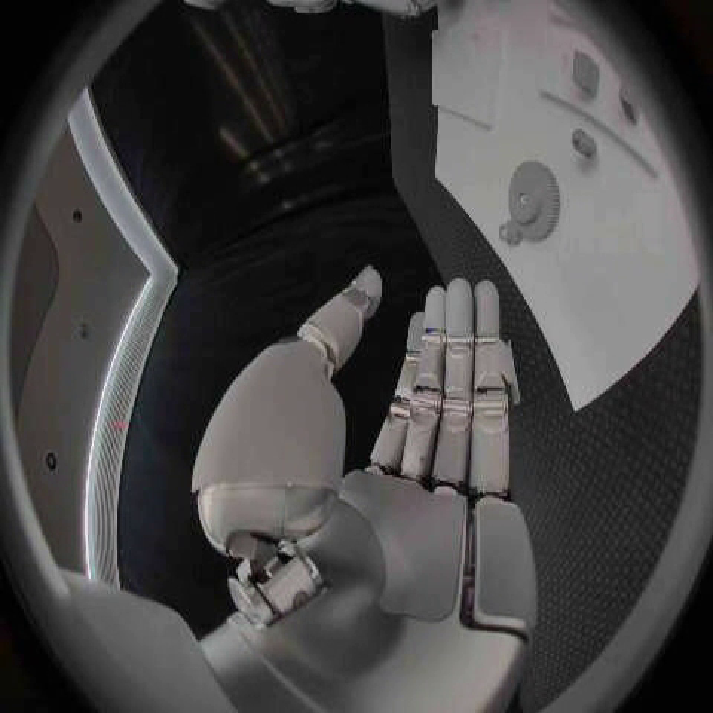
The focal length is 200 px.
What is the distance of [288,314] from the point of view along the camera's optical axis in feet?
2.857

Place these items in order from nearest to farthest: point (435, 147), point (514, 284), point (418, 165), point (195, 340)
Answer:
1. point (514, 284)
2. point (435, 147)
3. point (418, 165)
4. point (195, 340)

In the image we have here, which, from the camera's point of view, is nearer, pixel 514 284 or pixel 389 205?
pixel 514 284

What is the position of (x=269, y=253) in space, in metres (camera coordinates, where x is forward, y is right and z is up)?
(1.067, -0.538, 0.495)

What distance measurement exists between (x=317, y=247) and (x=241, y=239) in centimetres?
64.1

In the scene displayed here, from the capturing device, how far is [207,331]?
2.936 ft

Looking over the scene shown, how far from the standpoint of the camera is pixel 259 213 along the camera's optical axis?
1069mm

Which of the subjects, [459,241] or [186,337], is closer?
[459,241]

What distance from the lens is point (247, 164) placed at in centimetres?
81.7

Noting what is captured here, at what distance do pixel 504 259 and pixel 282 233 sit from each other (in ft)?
4.116

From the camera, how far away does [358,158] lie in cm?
87.4

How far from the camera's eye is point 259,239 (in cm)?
114.5

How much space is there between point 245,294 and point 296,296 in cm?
32.1

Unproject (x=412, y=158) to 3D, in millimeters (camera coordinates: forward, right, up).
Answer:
(388, 129, 389)

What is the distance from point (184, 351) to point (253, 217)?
0.787 metres

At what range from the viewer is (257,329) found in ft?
2.819

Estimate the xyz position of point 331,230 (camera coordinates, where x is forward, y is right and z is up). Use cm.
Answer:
(107.1, -16.0, 58.5)

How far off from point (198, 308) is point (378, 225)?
45.59 inches

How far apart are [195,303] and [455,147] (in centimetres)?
142.2

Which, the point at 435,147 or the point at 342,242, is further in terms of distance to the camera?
the point at 342,242

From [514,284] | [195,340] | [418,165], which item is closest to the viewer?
[514,284]

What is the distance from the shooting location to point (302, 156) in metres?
0.866

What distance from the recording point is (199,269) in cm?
114.1
